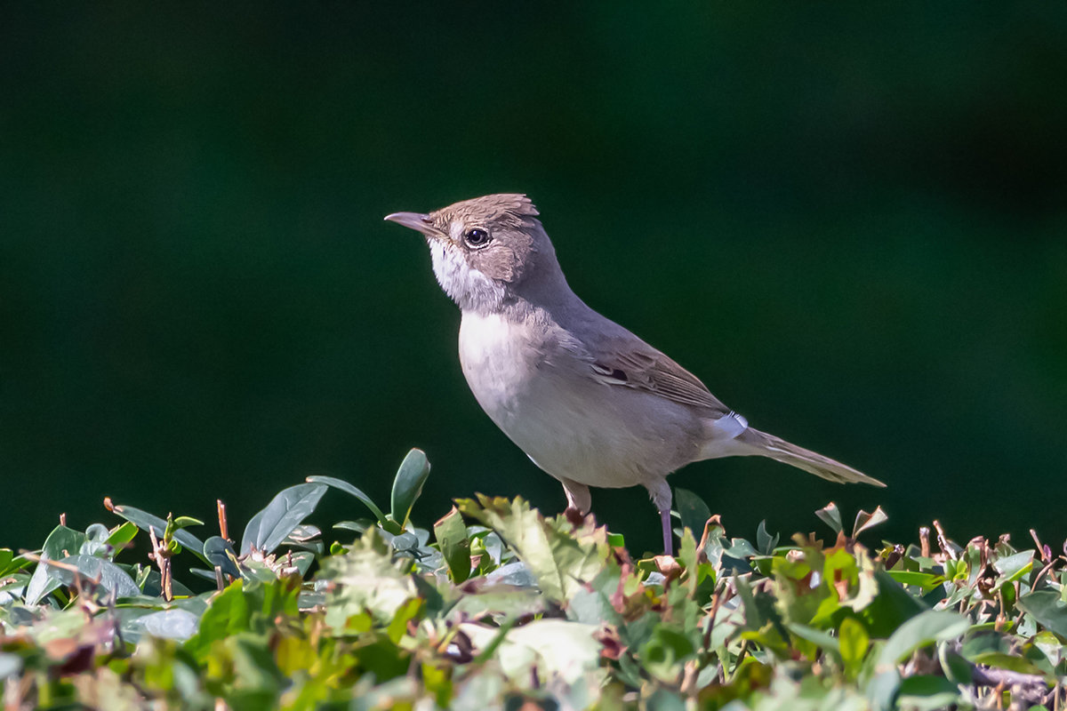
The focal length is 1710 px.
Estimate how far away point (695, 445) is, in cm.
45.0
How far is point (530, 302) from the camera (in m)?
0.42
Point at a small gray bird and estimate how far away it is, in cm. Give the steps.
Position in the image: (577, 364)
Opposite edges: (389, 215), (880, 484)
Apparent size = √((880 − 389)² + (484 − 215)²) = 560 px
Actual size ≈ 13.8 cm
Distance = focal length × actual size ÷ apparent size = 1710 × 13.8 ÷ 560 = 42.1 cm
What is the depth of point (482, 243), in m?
0.42
